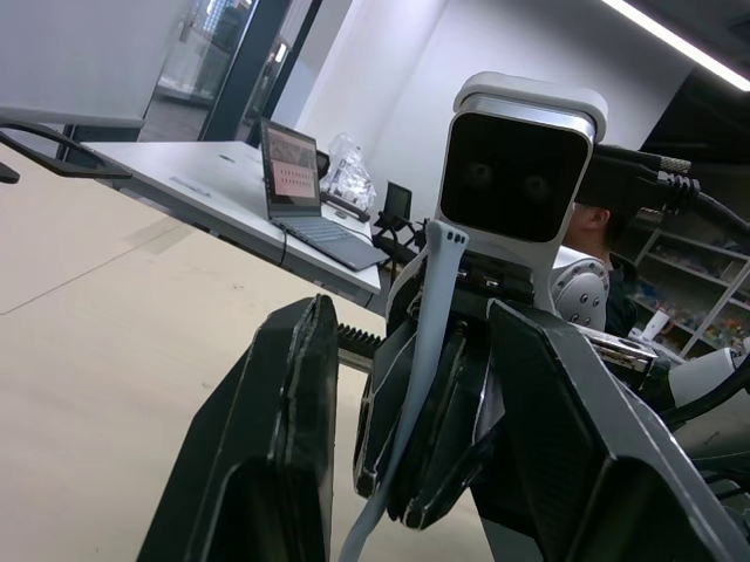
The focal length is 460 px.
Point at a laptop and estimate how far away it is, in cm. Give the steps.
Position in the image: (290, 160)
Edges: (261, 132), (346, 266)
Span in the image = sqrt((346 - 261)^2 + (266 - 132)^2) = 159 px
Real span: about 37.0 cm
Distance = focal length * real span / span in the image = 460 * 37.0 / 159 = 107.0 cm
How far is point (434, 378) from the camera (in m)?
0.10
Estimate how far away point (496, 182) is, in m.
0.14
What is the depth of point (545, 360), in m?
0.07
